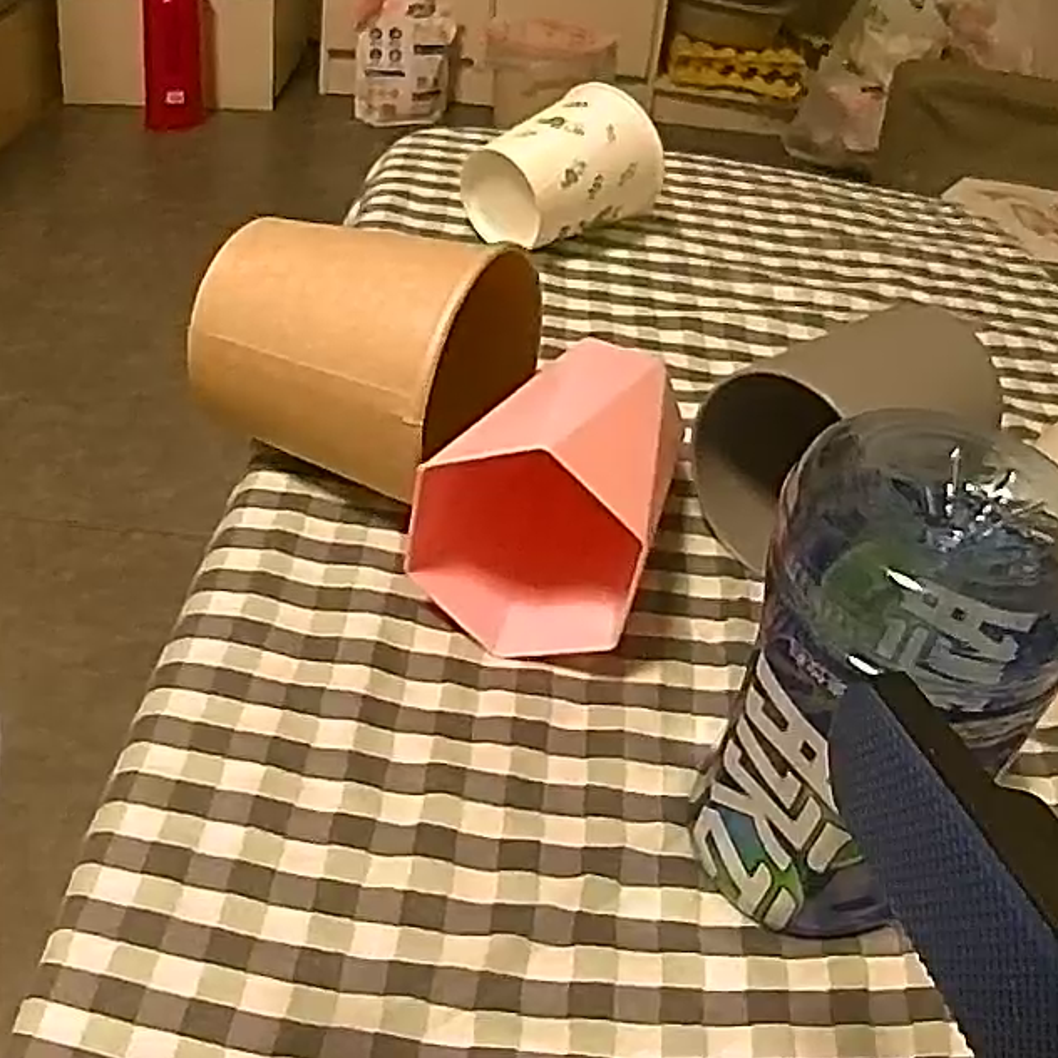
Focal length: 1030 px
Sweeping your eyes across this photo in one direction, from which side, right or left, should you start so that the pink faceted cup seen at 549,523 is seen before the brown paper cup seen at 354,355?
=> Right
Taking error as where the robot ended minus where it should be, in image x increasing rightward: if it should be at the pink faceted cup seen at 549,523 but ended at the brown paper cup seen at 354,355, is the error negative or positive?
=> Negative
